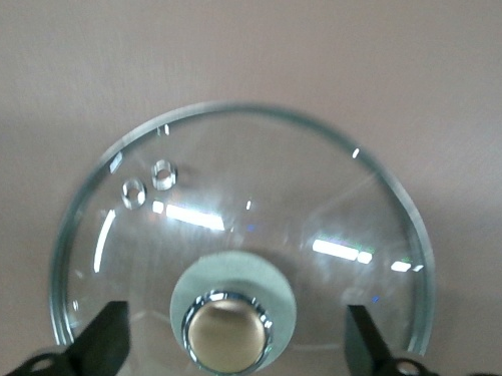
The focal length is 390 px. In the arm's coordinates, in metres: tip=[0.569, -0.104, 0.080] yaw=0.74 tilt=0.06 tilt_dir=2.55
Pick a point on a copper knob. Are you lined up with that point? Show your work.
Copper knob: pixel (228, 335)
Spot straight below the gripper: (240, 311)
Error right in the picture ≈ -0.007 m
Error up in the picture ≈ -0.012 m
Picture right, in the arm's axes = (cos(yaw), sin(yaw)) = (cos(0.74), sin(0.74)) = (0.738, 0.674)
Picture up, in the arm's axes = (-sin(yaw), cos(yaw)) = (-0.674, 0.738)
Move = error right * picture right + error up * picture up = -0.007 * (0.738, 0.674) + (-0.012) * (-0.674, 0.738) = (0.003, -0.014) m
Target = tip + move = (0.569, -0.104) + (0.003, -0.014) = (0.572, -0.118) m
Distance to move = sqrt(0.003^2 + (-0.014)^2) = 0.014 m
Lined up (within 0.02 m)? 0.014 < 0.02, so yes
